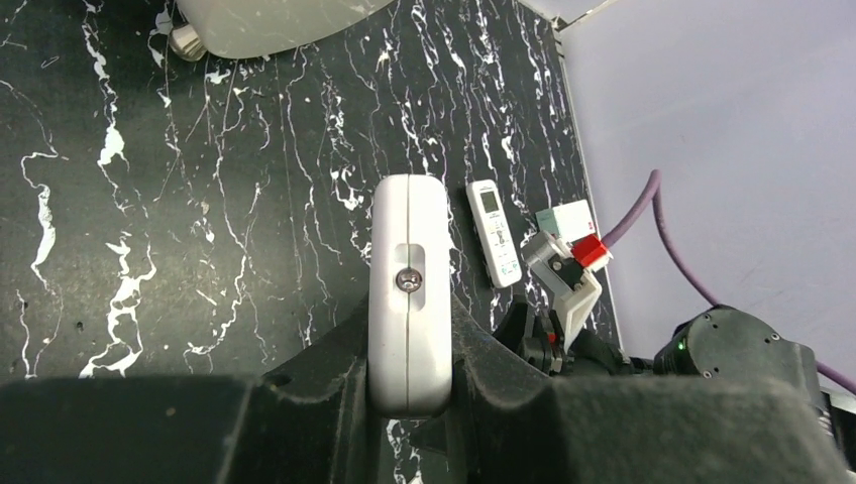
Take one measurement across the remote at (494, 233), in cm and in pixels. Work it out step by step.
True span ~ 13.2 cm
Endpoints: (479, 180), (509, 285)
Span in the image = sqrt((509 - 479)**2 + (285 - 180)**2) = 109 px
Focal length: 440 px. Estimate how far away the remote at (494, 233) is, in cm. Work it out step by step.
Depth = focal length * true span / span in the image = 440 * 13.2 / 109 = 53.3 cm
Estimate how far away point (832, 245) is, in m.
0.606
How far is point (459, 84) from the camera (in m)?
0.581
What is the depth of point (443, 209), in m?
0.098
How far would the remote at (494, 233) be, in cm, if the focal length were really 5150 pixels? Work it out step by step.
Depth = focal length * true span / span in the image = 5150 * 13.2 / 109 = 623.7 cm
